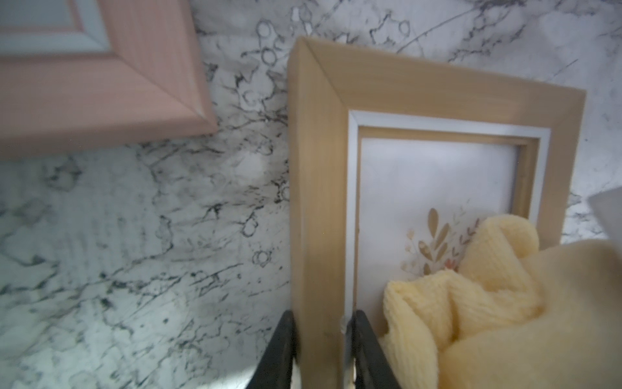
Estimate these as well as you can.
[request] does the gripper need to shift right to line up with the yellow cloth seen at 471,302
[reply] Yes.
